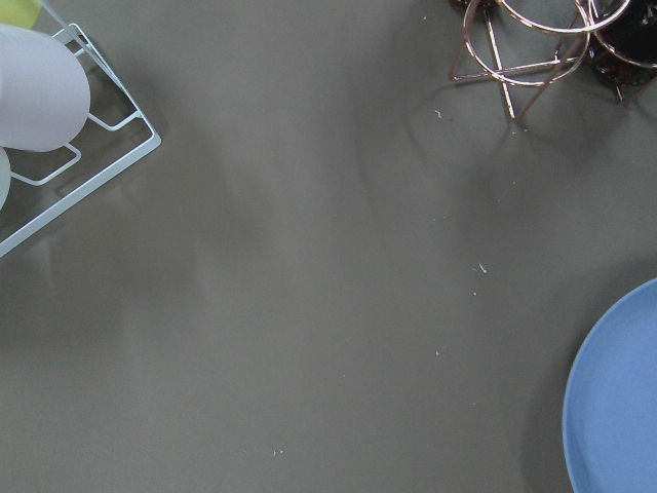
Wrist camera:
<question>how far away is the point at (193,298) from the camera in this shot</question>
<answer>36.7 cm</answer>
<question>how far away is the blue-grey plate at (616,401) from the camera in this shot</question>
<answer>33.6 cm</answer>
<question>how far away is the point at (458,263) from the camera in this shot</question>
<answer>36.1 cm</answer>
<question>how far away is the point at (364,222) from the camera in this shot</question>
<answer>37.0 cm</answer>
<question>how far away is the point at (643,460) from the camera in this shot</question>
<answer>33.0 cm</answer>
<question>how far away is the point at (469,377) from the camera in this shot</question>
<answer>34.7 cm</answer>
